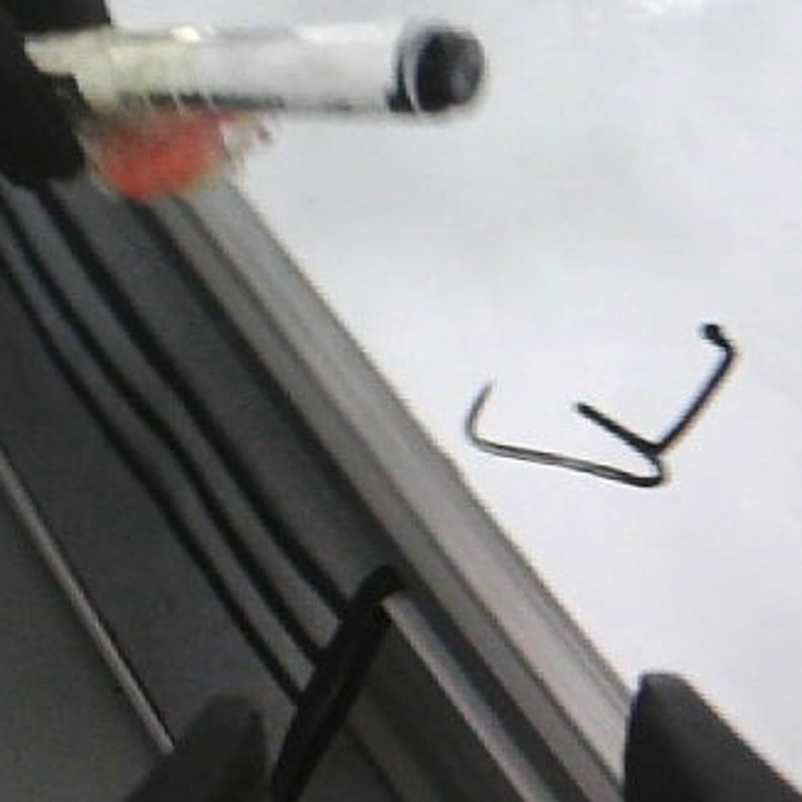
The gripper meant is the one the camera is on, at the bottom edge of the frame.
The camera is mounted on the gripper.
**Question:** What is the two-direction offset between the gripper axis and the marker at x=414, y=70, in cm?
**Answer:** Left by 0.5 centimeters / up by 6.0 centimeters

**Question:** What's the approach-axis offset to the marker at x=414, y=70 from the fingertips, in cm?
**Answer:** About 8.3 centimeters

